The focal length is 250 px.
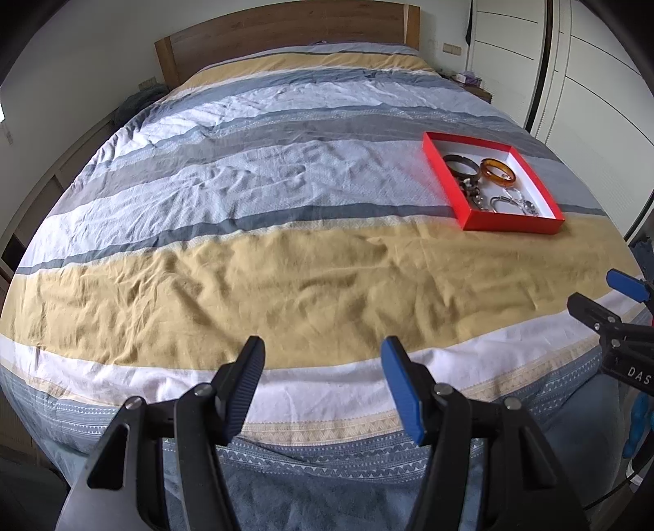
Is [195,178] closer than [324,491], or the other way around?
[324,491]

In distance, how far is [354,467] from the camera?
0.151 metres

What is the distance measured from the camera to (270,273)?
255 mm

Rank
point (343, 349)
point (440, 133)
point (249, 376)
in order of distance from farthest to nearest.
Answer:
point (440, 133) > point (343, 349) > point (249, 376)

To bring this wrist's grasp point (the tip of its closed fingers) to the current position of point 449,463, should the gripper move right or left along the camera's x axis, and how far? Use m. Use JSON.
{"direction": "right", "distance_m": 0.031}

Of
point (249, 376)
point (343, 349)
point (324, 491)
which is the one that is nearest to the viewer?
point (249, 376)

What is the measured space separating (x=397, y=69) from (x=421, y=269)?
4.357 ft

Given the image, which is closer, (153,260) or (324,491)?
(324,491)

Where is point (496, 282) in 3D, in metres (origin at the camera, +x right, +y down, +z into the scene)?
(0.197, 0.008, 0.237)

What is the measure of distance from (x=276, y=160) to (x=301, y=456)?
0.406 m

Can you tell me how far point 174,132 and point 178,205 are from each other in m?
0.453

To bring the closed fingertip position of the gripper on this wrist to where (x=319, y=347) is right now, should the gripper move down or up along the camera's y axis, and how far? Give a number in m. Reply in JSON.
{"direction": "down", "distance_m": 0.027}

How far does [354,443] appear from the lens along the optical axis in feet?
0.518

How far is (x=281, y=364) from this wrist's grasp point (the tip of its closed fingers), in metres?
0.090

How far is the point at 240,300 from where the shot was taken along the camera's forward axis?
0.241 metres

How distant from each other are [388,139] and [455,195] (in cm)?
20.3

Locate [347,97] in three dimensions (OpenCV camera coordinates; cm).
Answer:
(7.0, -52.2, 60.3)

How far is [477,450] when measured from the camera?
143mm

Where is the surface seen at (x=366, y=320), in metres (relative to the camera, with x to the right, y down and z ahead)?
(0.038, 0.041, 0.222)

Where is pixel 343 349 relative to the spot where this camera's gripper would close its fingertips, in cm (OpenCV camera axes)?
(1.7, 2.8, 7.6)

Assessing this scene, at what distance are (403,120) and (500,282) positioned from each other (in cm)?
43.7

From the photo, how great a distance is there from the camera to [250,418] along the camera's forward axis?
6.81 inches

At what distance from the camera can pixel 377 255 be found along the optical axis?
0.867ft

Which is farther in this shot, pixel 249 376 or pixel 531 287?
pixel 531 287

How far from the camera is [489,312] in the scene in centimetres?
22.1

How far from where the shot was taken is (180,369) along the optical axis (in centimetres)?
20.3

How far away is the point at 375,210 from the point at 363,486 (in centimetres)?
29.7
